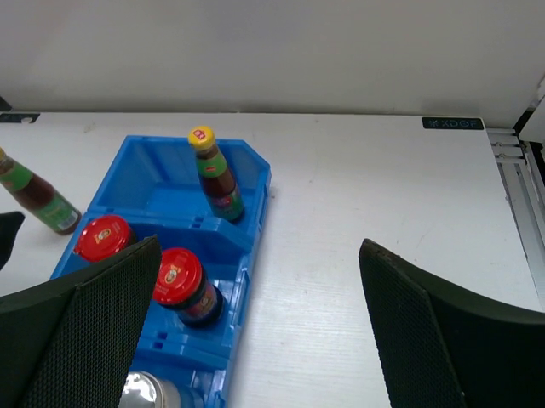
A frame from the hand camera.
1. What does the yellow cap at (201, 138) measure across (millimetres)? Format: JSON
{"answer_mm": 32}
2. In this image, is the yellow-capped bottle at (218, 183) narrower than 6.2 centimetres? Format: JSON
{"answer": true}
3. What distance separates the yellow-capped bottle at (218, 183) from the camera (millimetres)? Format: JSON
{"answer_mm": 469}
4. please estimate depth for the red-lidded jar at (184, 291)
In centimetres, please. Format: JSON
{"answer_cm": 36.2}
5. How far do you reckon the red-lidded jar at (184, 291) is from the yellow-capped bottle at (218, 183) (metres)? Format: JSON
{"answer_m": 0.167}
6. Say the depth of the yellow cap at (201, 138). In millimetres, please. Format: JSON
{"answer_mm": 411}
